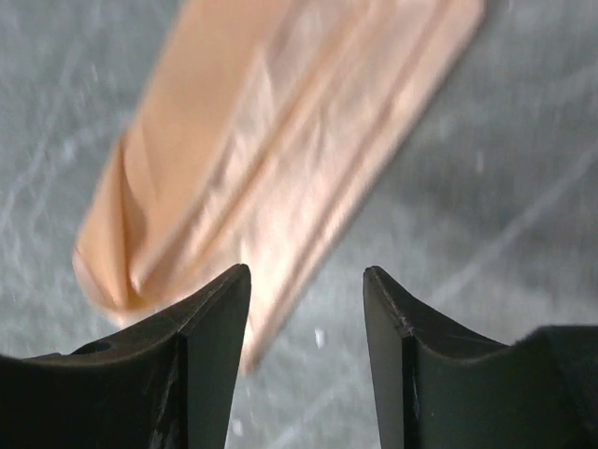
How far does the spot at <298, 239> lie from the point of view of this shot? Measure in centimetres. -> ~23.3 centimetres
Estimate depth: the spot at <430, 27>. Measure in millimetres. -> ~191 millimetres
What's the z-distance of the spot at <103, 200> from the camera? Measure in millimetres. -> ~271 millimetres
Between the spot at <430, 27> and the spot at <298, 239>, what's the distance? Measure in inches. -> ~5.1 inches
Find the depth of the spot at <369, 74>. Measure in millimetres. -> ~207 millimetres
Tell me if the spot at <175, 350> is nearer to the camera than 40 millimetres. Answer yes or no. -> No
